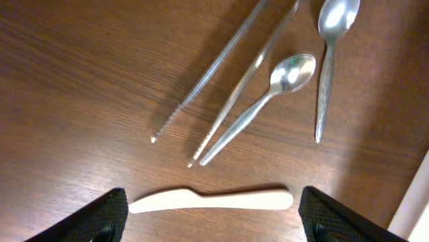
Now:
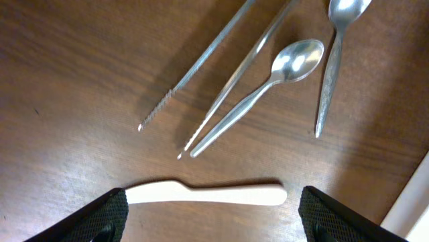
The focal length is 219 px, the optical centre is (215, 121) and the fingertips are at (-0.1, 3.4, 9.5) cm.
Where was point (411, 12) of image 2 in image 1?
[394, 23]
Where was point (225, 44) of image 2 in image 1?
[227, 61]
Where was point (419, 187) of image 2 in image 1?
[420, 187]
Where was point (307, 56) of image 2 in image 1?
[301, 69]
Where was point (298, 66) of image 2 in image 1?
[294, 79]
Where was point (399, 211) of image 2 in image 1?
[404, 212]
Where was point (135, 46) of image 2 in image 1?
[147, 68]
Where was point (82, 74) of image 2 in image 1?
[101, 94]
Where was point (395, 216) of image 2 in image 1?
[401, 216]
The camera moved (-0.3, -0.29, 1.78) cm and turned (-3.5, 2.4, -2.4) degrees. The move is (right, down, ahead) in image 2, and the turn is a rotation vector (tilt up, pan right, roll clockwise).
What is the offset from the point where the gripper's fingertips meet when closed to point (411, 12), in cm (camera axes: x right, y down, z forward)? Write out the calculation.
Same point in image 1: (394, 23)
Lens distortion: small
Corrected for the turn = (394, 23) rotated by (3.5, -2.4, 2.4) degrees = (388, 18)
Shift in x = 388 − 411 = -23 px
Pixels from centre = 388 − 215 = 173 px
Depth = (focal length × move right − pixels from centre × move ahead) / shift = (219 × (-0.3) − 173 × 1.78) / (-23) = (-65.7 − 307.94) / (-23) = -373.64 / (-23) = 16.2 cm
Right of the camera ≈ 14.7 cm
Down from the camera ≈ -8.1 cm
From the fingertips = (right, down, depth) − fingertips = (14.7, -8.1, 16.2) − (-0.1, 3.4, 9.5) = (14.8, -11.5, 6.7) cm
Between the fingers? no
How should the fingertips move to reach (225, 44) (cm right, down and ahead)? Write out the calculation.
Same point in image 1: (227, 61)
Lens distortion: small
Corrected for the turn = (227, 61) rotated by (3.5, -2.4, 2.4) degrees = (221, 47)
Shift in x = 221 − 225 = -4 px, too small to triangulate
Depth by eye ≈ 17.8 cm
Right of the camera = (x − centre x) × depth / focal length = (225 − 215) × 17.8 / 219 = 0.8 cm
Down from the camera = (y − centre y) × depth / focal length = (44 − 121) × 17.8 / 219 = -6.3 cm
From the fingertips = (right, down, depth) − fingertips = (0.8, -6.3, 17.8) − (-0.1, 3.4, 9.5) = (0.9, -9.7, 8.3) cm
Between the fingers? no
